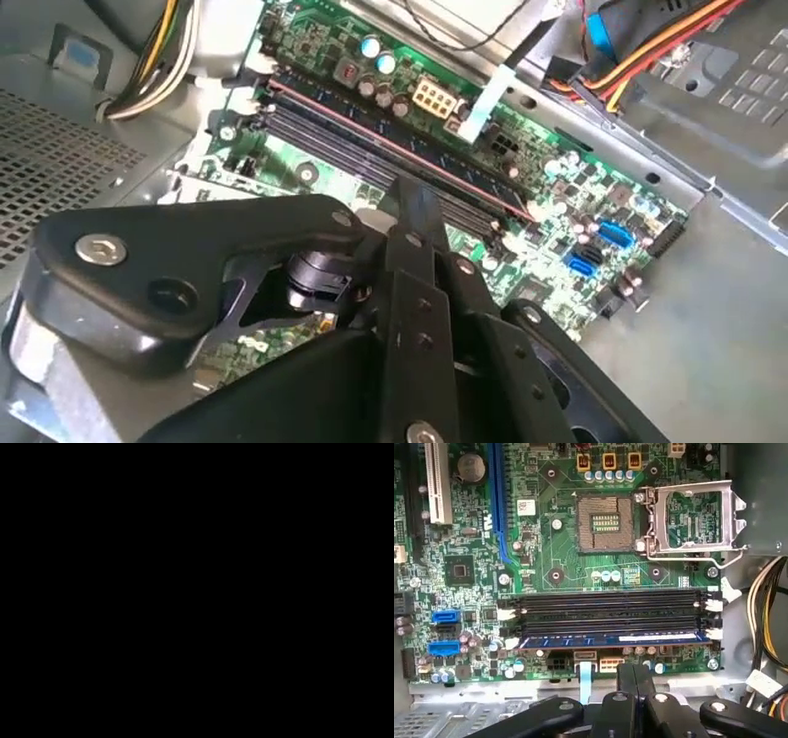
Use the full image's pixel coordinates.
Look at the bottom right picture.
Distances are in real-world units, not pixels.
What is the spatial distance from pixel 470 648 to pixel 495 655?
19 millimetres

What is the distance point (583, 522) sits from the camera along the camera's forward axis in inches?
9.67

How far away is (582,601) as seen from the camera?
0.25 metres

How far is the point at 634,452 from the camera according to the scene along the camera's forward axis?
0.763 feet

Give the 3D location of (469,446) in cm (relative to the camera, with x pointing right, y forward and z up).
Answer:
(-8.6, 23.9, 10.2)

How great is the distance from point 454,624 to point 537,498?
112 mm

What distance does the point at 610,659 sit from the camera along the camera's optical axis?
24.7 cm

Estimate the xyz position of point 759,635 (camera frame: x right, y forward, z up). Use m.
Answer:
(0.131, 0.253, -0.035)

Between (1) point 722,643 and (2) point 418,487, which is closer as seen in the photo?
(2) point 418,487

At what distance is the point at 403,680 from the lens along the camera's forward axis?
265mm

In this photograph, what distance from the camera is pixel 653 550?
0.24m

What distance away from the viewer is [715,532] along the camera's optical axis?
0.24 metres

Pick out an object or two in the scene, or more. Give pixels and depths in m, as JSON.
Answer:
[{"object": "ram", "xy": [617, 641], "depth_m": 0.238}, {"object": "processor socket", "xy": [607, 522], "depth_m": 0.245}]

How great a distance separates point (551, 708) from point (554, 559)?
154mm

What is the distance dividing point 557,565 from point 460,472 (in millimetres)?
95

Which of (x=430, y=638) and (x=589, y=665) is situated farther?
(x=430, y=638)

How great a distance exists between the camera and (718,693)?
0.26 metres

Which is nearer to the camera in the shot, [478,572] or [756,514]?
[756,514]
